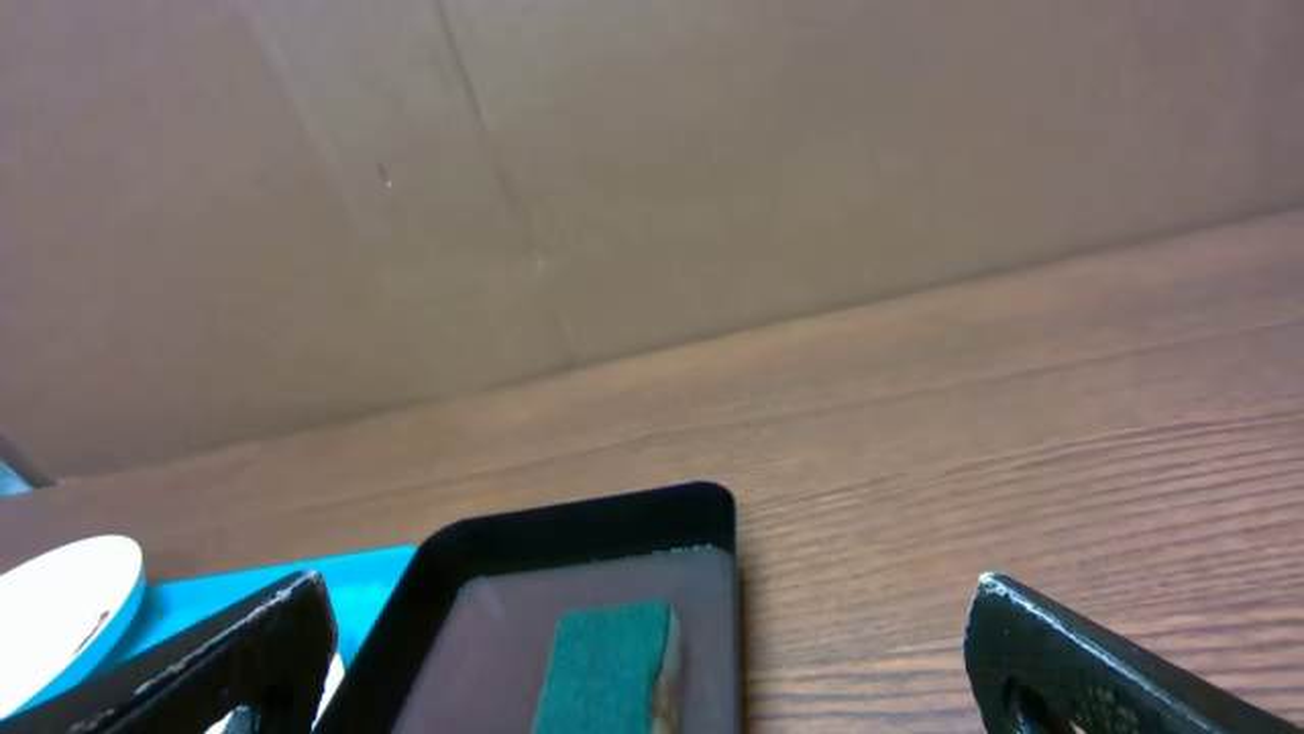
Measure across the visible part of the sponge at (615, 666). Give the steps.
True size ≈ 5.5 cm
Edges: (547, 666), (669, 666)
Size in pixels = 669 - 547 = 122 px
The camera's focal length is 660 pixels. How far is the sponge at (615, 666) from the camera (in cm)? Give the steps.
Distance from the camera = focal length · true size / size in pixels = 660 · 5.5 / 122 = 29.8 cm
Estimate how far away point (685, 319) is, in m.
0.630
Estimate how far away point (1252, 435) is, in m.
0.332
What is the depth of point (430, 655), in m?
0.355
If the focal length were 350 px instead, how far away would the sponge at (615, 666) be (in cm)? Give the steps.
Distance from the camera = focal length · true size / size in pixels = 350 · 5.5 / 122 = 15.8 cm
